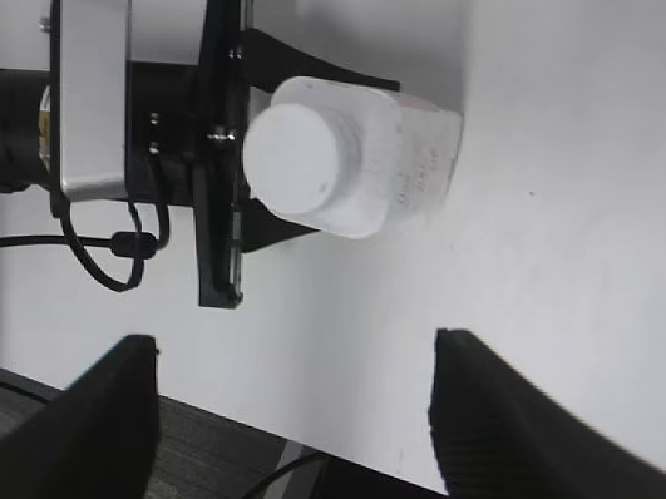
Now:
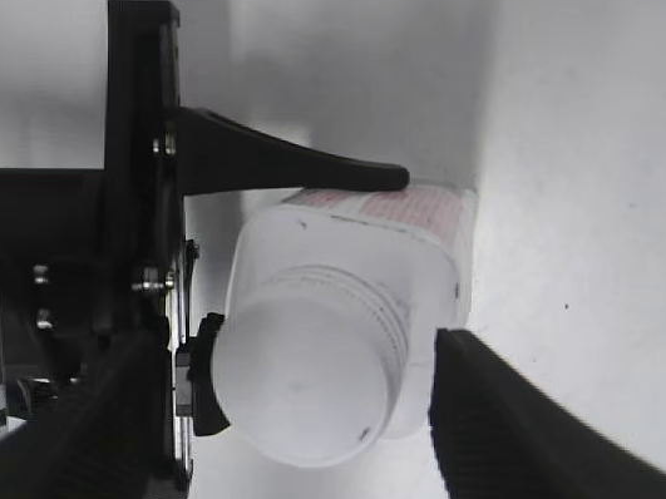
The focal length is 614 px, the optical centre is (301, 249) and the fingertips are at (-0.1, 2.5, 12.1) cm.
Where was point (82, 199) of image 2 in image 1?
[182, 83]
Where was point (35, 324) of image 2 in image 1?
[149, 151]
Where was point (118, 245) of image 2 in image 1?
[202, 107]
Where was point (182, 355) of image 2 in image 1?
[238, 205]
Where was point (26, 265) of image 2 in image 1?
[147, 112]
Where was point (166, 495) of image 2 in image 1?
[220, 302]
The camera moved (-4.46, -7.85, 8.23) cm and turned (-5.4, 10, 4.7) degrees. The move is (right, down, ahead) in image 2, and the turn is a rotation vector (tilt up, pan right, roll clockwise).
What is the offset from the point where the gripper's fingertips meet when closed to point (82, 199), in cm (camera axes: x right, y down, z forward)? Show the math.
Match in image 1: (182, 83)
Lens distortion: small
Without the rotation = (182, 83) rotated by (5.4, -10, -4.7) degrees = (43, 24)
Shift in y = 24 - 199 = -175 px
Pixels from centre = 24 - 249 = -225 px
Depth = (focal length * move down - pixels from centre * move ahead) / shift = (614 * (-7.85) - (-225) * 8.23) / (-175) = (-4819.9 - (-1851.75)) / (-175) = -2968.15 / (-175) = 17.0 cm
Right of the camera = (x - centre x) * depth / focal length = (82 - 301) * 17.0 / 614 = -6.1 cm
Down from the camera = (y - centre y) * depth / focal length = (199 - 249) * 17.0 / 614 = -1.4 cm
From the fingertips = (right, down, depth) - fingertips = (-6.1, -1.4, 17.0) - (-0.1, 2.5, 12.1) = (-6.0, -3.9, 4.9) cm
Between the fingers? no
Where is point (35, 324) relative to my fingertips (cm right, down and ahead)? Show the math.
Match in image 1: (149, 151)
Lens distortion: small
Without the rotation = (149, 151) rotated by (5.4, -10, -4.7) degrees = (14, 101)
Shift in y = 101 - 324 = -223 px
Pixels from centre = 101 - 249 = -148 px
Depth = (focal length * move down - pixels from centre * move ahead) / shift = (614 * (-7.85) - (-148) * 8.23) / (-223) = (-4819.9 - (-1218.04)) / (-223) = -3601.86 / (-223) = 16.2 cm
Right of the camera = (x - centre x) * depth / focal length = (35 - 301) * 16.2 / 614 = -7.0 cm
Down from the camera = (y - centre y) * depth / focal length = (324 - 249) * 16.2 / 614 = 2.0 cm
From the fingertips = (right, down, depth) - fingertips = (-7.0, 2.0, 16.2) - (-0.1, 2.5, 12.1) = (-6.9, -0.5, 4.1) cm
Between the fingers? no
